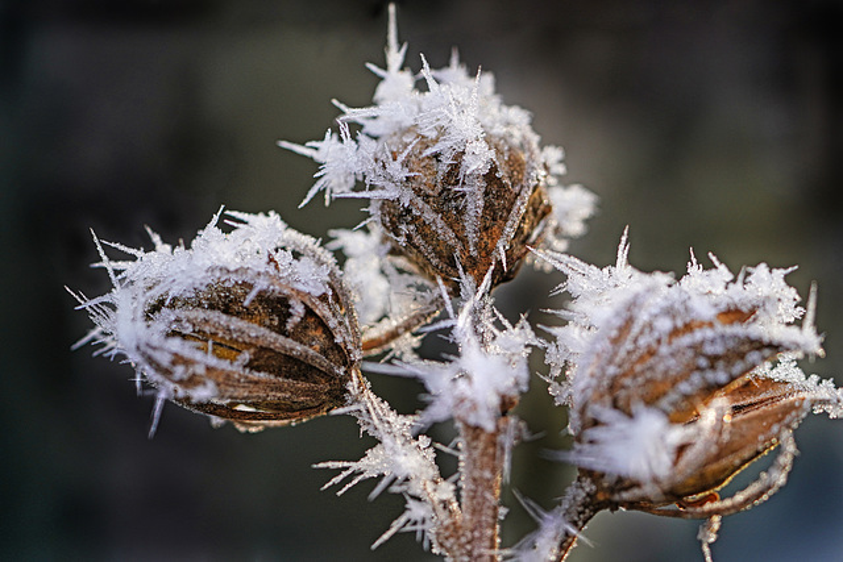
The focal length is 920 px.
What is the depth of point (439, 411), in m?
0.069
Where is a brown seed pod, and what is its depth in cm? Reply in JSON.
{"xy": [236, 324], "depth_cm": 7.7}
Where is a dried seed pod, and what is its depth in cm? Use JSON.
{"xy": [449, 171], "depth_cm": 8.4}
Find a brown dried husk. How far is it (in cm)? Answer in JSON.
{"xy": [261, 350], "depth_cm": 7.8}
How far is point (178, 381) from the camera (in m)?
0.074
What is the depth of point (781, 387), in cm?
7.8
